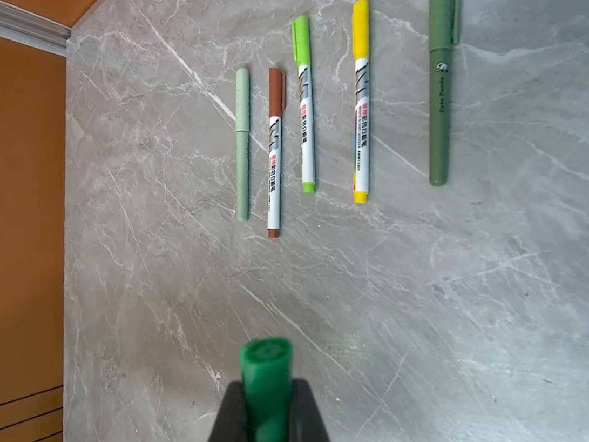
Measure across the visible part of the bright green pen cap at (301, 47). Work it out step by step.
Real size ≈ 4.0 cm
Edge pixels: (300, 17), (302, 65)
Size in pixels = √((302 - 300)² + (65 - 17)²) = 48 px
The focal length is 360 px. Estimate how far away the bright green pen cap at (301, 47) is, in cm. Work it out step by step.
Distance = focal length · real size / size in pixels = 360 · 4.0 / 48 = 30.0 cm
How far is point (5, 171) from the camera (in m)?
0.630
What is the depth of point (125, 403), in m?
0.477
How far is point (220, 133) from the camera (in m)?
0.385
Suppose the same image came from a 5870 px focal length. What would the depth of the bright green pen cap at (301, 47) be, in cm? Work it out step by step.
Distance = focal length · real size / size in pixels = 5870 · 4.0 / 48 = 489.2 cm
